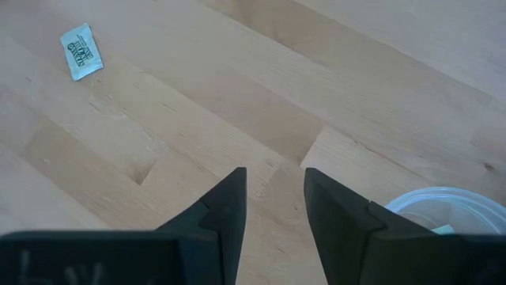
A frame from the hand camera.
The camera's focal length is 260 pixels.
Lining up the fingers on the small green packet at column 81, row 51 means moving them 197 millimetres to the left and 51 millimetres up.
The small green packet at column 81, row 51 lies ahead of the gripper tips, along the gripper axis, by 197 millimetres.
